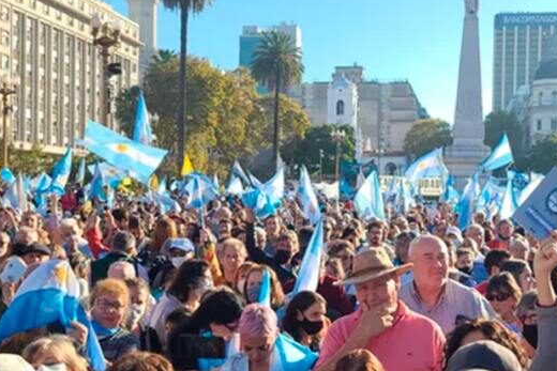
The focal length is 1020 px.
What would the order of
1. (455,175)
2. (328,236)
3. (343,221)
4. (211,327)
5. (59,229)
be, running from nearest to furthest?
(211,327) < (59,229) < (328,236) < (343,221) < (455,175)

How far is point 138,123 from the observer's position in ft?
65.4

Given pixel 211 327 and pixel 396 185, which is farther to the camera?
pixel 396 185

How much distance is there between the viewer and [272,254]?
11.2 metres

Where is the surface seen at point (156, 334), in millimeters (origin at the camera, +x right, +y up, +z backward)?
(-779, -955, -6467)

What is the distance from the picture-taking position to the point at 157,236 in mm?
11159

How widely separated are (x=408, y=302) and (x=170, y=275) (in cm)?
246

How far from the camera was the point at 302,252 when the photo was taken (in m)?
11.8

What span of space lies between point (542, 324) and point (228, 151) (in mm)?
73196

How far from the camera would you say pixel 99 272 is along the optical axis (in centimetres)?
893

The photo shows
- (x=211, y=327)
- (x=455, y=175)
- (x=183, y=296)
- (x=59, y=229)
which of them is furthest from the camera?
(x=455, y=175)

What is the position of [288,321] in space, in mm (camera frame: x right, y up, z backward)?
(61, -809, -6027)

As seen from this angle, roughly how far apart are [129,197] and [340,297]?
21.4m

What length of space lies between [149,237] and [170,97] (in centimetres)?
5502

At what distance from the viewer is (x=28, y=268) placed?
749 centimetres

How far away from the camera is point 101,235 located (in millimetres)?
13543

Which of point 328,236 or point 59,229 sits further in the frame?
point 328,236

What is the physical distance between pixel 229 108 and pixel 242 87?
4.42m

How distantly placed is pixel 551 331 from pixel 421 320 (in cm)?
98

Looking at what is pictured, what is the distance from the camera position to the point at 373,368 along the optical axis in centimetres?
424

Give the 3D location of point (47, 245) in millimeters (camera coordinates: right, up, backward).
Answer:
(-2117, -549, -9232)

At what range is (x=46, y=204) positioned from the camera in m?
22.1

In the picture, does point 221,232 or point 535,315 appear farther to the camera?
point 221,232
